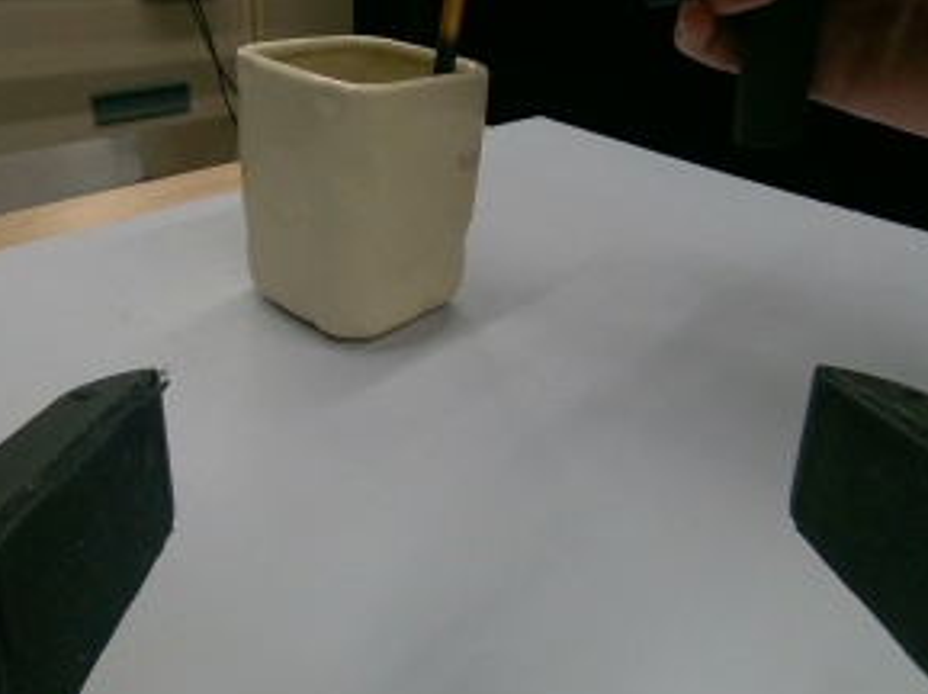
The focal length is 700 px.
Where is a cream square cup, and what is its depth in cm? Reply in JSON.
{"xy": [361, 126], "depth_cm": 24.3}
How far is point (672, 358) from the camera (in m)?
0.310
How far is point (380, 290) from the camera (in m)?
0.285
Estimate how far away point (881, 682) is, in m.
0.182
